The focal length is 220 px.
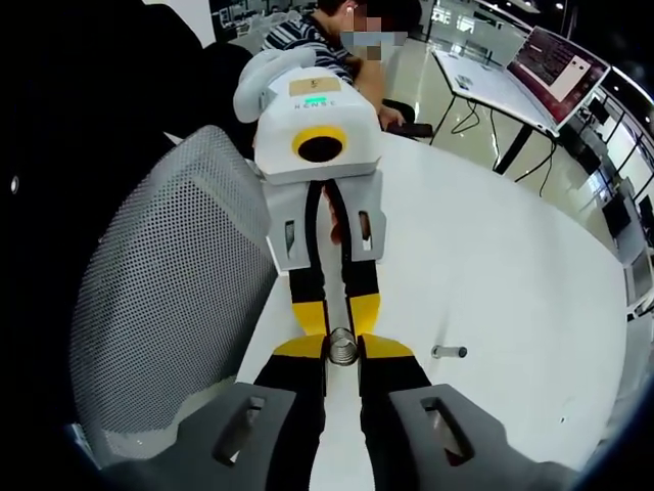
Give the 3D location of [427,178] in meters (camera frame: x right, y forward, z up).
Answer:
(0.153, 0.327, 0.106)

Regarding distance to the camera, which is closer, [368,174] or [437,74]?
[368,174]

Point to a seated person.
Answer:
[308,35]

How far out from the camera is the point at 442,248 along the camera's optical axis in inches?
10.58

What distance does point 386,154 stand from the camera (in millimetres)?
351

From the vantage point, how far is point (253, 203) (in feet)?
0.735

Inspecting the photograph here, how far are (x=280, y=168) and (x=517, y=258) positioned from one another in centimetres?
36.3

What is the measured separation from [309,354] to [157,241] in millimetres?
165

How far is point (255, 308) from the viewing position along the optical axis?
0.852 feet

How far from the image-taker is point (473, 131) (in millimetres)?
1265

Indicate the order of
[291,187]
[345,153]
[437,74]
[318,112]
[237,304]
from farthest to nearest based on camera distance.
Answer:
[437,74] > [237,304] > [291,187] > [345,153] > [318,112]

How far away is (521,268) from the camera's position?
250 mm

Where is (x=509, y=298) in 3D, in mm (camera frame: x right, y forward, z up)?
(251, 231, -80)

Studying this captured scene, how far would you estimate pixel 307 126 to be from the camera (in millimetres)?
83

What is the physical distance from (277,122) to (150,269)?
170mm

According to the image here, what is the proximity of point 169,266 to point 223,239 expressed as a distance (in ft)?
0.215

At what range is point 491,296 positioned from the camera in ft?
0.769
